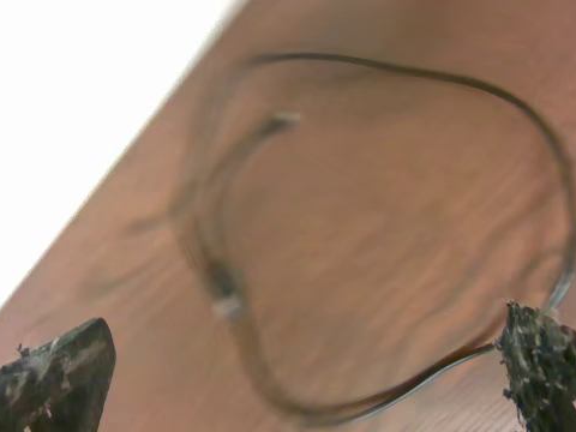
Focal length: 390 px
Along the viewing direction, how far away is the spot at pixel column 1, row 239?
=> around 38 cm
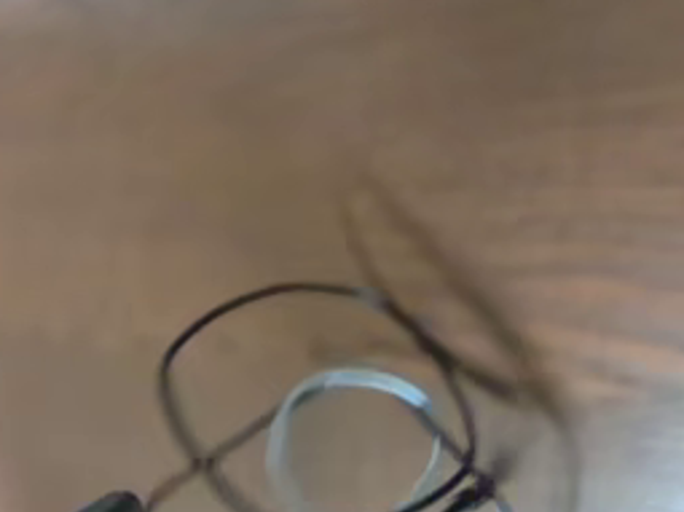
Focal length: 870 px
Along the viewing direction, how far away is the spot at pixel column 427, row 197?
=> around 43 cm
